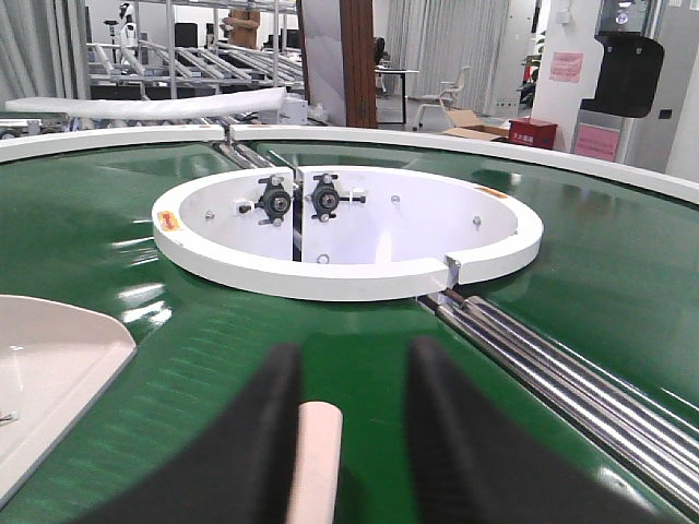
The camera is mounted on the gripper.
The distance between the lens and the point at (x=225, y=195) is 101.6 cm.
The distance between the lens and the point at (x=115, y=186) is 109.5 cm.
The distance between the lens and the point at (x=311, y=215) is 118.4 cm.
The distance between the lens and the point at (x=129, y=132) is 138.7 cm.
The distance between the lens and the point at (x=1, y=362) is 52.2 cm.
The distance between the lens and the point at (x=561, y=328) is 64.9 cm.
